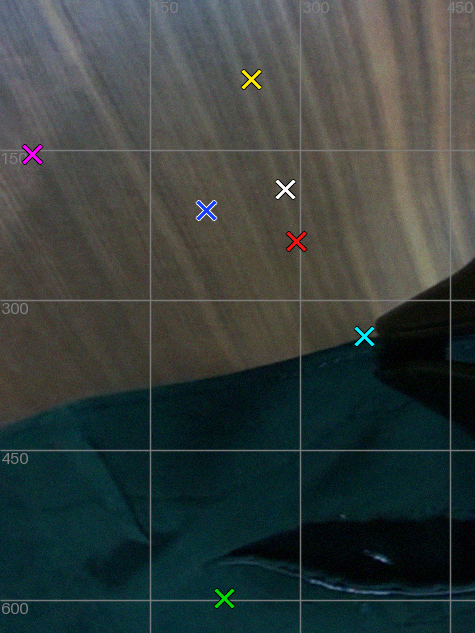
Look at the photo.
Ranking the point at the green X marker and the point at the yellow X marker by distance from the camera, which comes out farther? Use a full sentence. Between the point at the green X marker and the point at the yellow X marker, the more distant from the lens is the point at the green X marker.
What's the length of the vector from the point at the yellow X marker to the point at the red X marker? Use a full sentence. The estimated distance from the point at the red X marker to the point at the yellow X marker is 6.5 centimetres.
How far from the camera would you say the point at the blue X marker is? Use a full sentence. The point at the blue X marker sits 17.4 centimetres from the camera.
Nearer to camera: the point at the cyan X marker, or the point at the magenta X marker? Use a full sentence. The nearer to the camera, of the point at the cyan X marker and the point at the magenta X marker, is the point at the magenta X marker.
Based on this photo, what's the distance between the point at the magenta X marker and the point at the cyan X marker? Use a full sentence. A string stretched from the point at the magenta X marker to the point at the cyan X marker would measure 16.5 centimetres.
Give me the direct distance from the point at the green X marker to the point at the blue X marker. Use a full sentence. The direct distance between the point at the green X marker and the point at the blue X marker works out to 19.4 centimetres.
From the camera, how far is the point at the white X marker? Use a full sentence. From where the picture was taken, the point at the white X marker is about 18.3 centimetres away.
